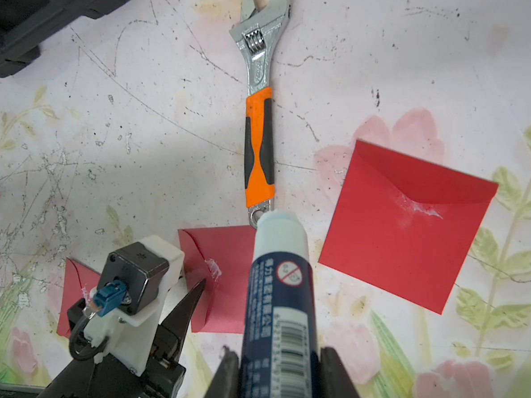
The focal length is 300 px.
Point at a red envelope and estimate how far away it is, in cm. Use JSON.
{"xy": [411, 208], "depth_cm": 24.9}
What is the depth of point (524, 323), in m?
0.24
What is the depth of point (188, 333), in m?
0.34
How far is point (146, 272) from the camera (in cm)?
18.6
